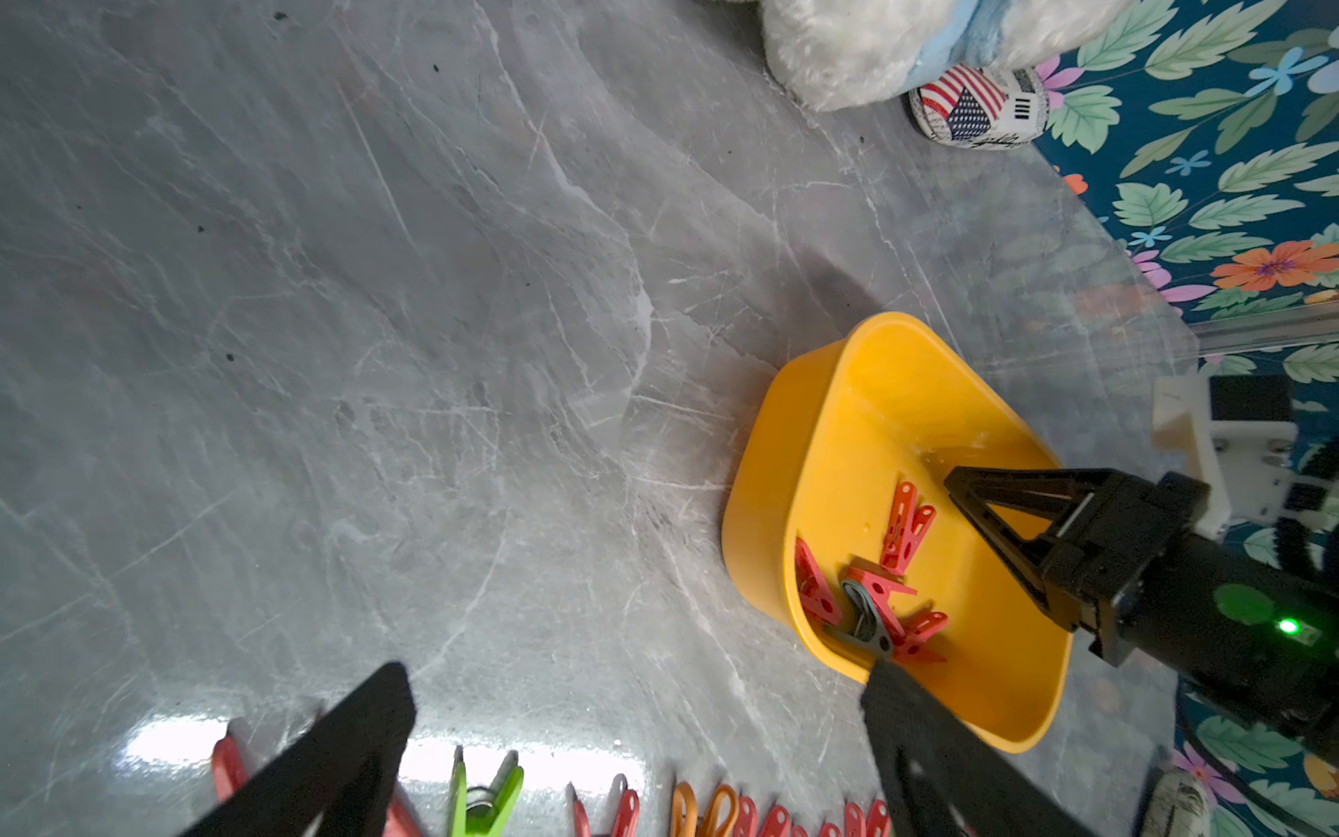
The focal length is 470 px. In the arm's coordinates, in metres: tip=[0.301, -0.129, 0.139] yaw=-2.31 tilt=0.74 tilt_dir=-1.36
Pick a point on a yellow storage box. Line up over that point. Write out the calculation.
Yellow storage box: at (818, 406)
Where the gripper would land: (514, 573)
Error right in the picture ≈ 0.116 m
Error up in the picture ≈ 0.068 m
Picture right, in the arm's axes = (cos(yaw), sin(yaw)) = (cos(-2.31), sin(-2.31)) = (-0.674, -0.739)
Picture up, in the arm's axes = (-sin(yaw), cos(yaw)) = (0.739, -0.674)
Move = error right * picture right + error up * picture up = 0.116 * (-0.674, -0.739) + 0.068 * (0.739, -0.674) = (-0.028, -0.132) m
Goal = tip + move = (0.301, -0.129) + (-0.028, -0.132) = (0.273, -0.261) m
Distance to move = sqrt((-0.028)^2 + (-0.132)^2) = 0.135 m
Lined up before moving (within 0.02 m)? 0.135 >= 0.02, so no
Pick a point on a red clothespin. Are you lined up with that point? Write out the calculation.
Red clothespin: at (905, 517)
Where the gripper would land: (514, 573)
Error right in the picture ≈ 0.250 m
Error up in the picture ≈ 0.013 m
Picture right, in the arm's axes = (cos(yaw), sin(yaw)) = (cos(-2.31), sin(-2.31)) = (-0.674, -0.739)
Picture up, in the arm's axes = (-sin(yaw), cos(yaw)) = (0.739, -0.674)
Move = error right * picture right + error up * picture up = 0.250 * (-0.674, -0.739) + 0.013 * (0.739, -0.674) = (-0.159, -0.194) m
Goal = tip + move = (0.301, -0.129) + (-0.159, -0.194) = (0.142, -0.323) m
Distance to move = sqrt((-0.159)^2 + (-0.194)^2) = 0.251 m
Lined up (within 0.02 m)? 0.251 >= 0.02, so no
